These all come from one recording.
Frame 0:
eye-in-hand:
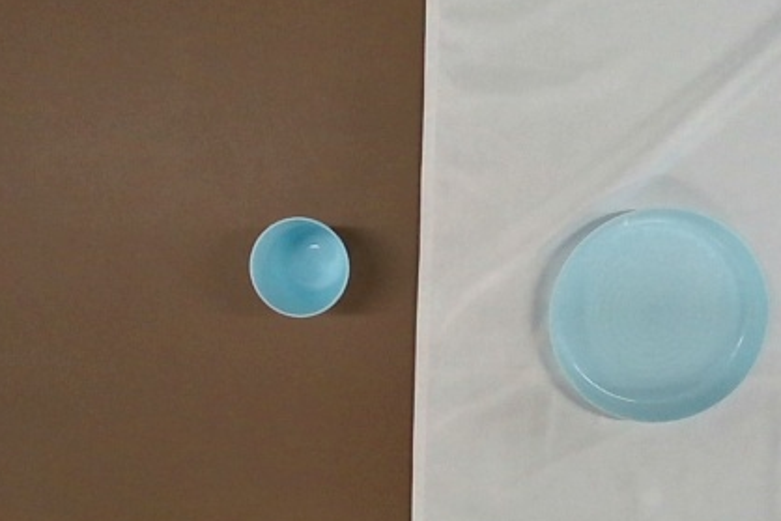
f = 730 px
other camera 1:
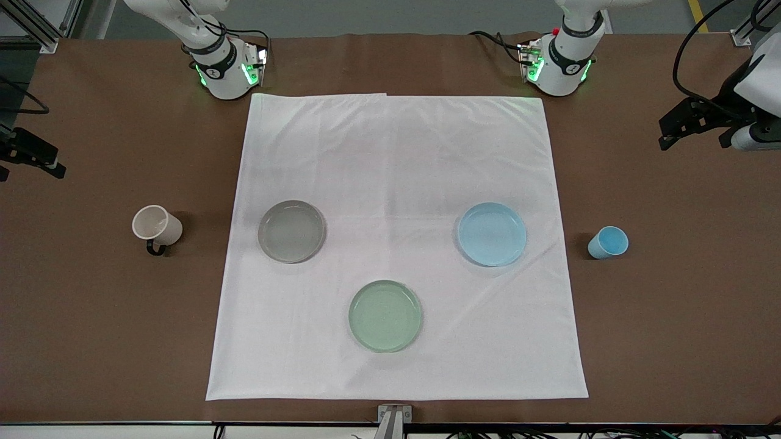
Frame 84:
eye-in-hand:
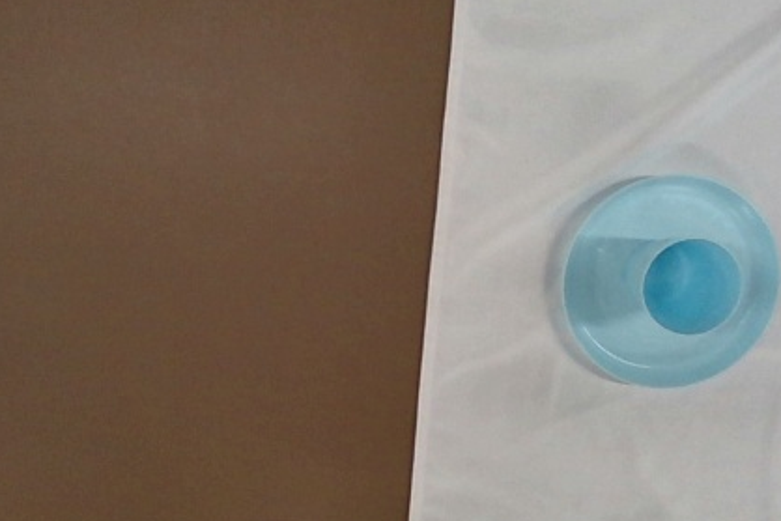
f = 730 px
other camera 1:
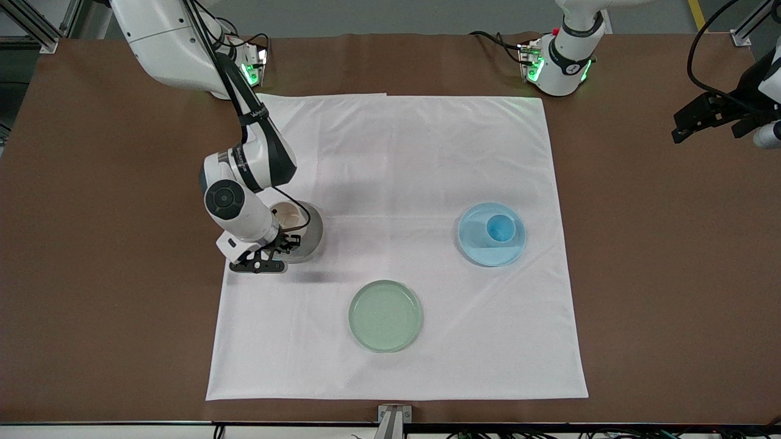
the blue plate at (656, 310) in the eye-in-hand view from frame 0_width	18.9 centimetres.
